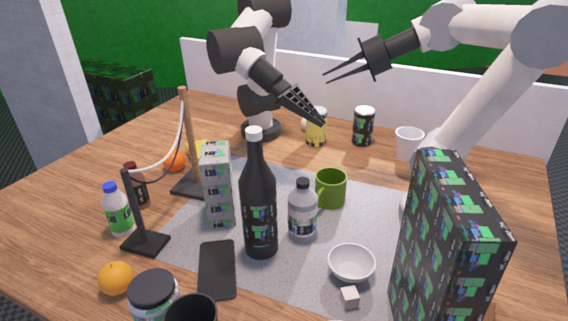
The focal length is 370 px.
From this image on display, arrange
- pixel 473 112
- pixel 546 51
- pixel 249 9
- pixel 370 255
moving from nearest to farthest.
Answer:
pixel 546 51 < pixel 473 112 < pixel 370 255 < pixel 249 9

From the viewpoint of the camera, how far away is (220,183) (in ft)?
2.70

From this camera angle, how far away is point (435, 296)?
46.7cm

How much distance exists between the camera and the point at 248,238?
77.9 cm

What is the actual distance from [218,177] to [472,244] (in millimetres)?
547

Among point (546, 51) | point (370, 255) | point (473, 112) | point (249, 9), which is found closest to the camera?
point (546, 51)

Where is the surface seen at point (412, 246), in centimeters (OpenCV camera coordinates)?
(19.7, 13.2, 56.7)

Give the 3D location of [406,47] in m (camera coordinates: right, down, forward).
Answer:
(0.272, -0.252, 0.821)

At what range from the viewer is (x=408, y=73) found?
1184 millimetres

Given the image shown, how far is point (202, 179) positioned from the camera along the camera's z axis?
810 mm

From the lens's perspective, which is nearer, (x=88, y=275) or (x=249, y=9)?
(x=88, y=275)

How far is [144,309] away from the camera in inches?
22.79

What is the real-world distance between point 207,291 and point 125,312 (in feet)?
0.51

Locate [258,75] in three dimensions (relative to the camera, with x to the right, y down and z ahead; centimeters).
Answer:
(-6.2, -21.0, 90.4)

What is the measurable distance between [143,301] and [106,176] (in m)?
0.61

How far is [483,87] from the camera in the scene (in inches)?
26.70

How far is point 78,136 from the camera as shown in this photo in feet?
5.08

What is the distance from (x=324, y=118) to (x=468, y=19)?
1.688 feet

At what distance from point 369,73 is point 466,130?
57.4 cm

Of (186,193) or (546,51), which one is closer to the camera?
(546,51)

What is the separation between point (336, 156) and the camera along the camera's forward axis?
1154mm

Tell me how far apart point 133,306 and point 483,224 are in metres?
0.52
